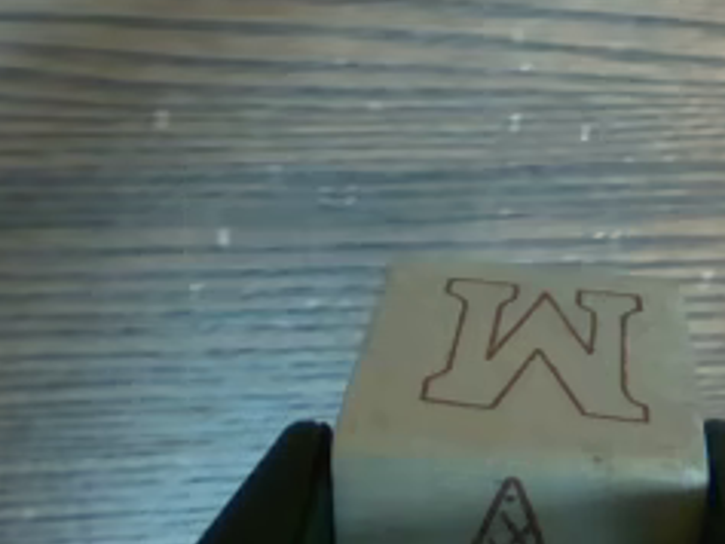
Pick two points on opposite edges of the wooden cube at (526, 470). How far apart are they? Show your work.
Physical size ≈ 2.9 cm
Opposite edges: (334, 470), (705, 470)
Size in the image = 705 − 334 = 371 px
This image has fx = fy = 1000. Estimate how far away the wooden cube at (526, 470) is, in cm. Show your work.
Distance = focal length × physical size ÷ size in the image = 1000 × 2.9 ÷ 371 = 7.8 cm
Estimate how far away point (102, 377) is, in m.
0.17
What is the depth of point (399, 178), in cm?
17.3
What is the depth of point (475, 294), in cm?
9.4
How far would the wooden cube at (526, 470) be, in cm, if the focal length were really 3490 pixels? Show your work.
Distance = focal length × physical size ÷ size in the image = 3490 × 2.9 ÷ 371 = 27.3 cm
